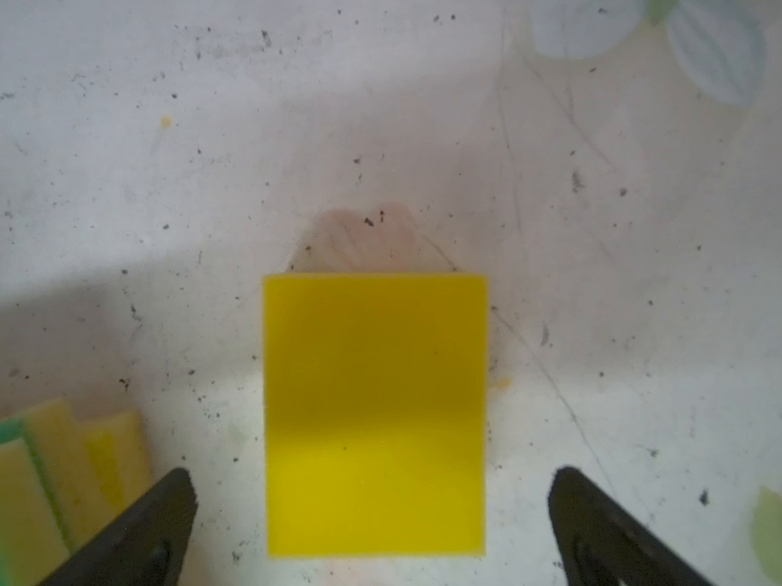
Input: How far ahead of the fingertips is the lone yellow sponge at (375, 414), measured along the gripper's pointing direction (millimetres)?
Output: 22 mm forward.
